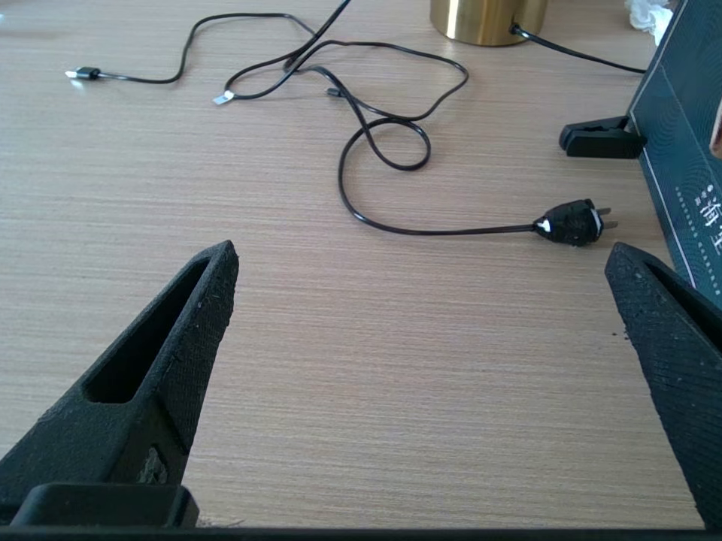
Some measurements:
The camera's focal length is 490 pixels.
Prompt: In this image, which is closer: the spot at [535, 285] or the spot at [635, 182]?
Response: The spot at [535, 285]

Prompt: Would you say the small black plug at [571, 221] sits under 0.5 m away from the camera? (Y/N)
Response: Y

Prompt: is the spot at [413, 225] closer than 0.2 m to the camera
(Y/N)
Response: N

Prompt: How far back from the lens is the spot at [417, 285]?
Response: 0.322 m

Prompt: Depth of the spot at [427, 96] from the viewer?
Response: 0.439 m

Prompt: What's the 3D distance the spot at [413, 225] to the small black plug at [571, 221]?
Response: 0.110 m

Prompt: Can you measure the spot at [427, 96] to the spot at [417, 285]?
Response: 0.206 m

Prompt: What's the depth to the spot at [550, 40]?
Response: 0.481 m

